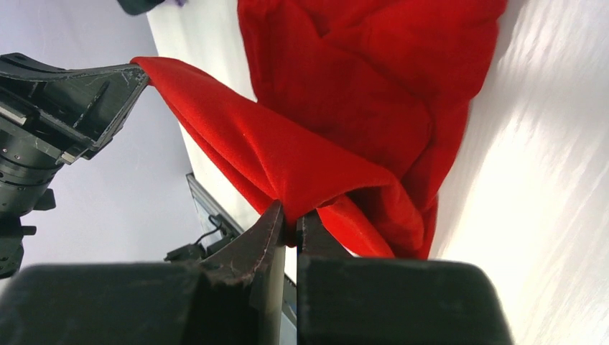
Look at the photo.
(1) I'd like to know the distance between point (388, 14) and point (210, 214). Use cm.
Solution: About 69.1 cm
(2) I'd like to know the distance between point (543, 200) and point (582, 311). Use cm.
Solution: About 6.6 cm
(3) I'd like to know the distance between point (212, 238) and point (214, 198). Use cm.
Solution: About 9.3 cm
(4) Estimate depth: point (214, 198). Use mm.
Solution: About 724 mm
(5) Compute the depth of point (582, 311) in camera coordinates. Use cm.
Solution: About 16.7 cm
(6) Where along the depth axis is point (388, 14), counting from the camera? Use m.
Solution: About 0.186 m
